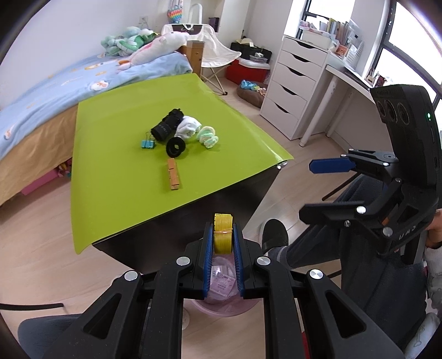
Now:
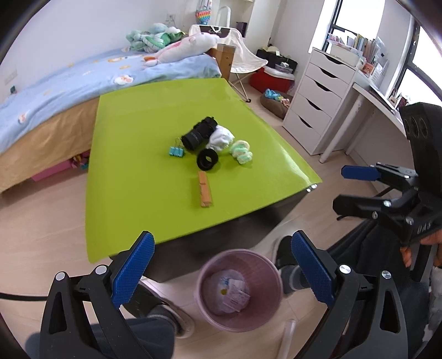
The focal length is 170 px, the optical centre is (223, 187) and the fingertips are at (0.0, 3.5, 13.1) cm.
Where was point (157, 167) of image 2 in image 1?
[130, 160]
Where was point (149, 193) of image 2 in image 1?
[124, 184]
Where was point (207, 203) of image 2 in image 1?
[176, 185]
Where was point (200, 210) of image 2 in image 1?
[170, 193]
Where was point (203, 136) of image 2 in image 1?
[172, 127]
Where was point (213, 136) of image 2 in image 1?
[180, 125]
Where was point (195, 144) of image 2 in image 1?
[164, 135]
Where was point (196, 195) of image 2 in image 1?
[166, 180]
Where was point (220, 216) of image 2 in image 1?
[189, 196]
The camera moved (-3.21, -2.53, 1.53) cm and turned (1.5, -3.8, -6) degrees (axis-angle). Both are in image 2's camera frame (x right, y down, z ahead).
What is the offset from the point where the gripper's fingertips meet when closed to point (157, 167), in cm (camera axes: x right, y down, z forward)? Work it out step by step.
Match in image 1: (130, 160)
Lens distortion: too large to triangulate
Depth ≈ 28.2 cm
Right of the camera ≈ -11.6 cm
Down from the camera ≈ -3.4 cm
Offset = (right, down, depth) − fingertips = (-11.6, -3.4, 28.2) − (0.0, 3.5, 13.1) = (-11.6, -6.9, 15.1) cm
Between the fingers? no
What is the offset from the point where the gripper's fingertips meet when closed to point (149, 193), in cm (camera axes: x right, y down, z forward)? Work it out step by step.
Match in image 1: (124, 184)
Lens distortion: too large to triangulate
Depth ≈ 24.9 cm
Right of the camera ≈ -11.6 cm
Down from the camera ≈ 1.0 cm
Offset = (right, down, depth) − fingertips = (-11.6, 1.0, 24.9) − (0.0, 3.5, 13.1) = (-11.6, -2.5, 11.8) cm
Between the fingers? no
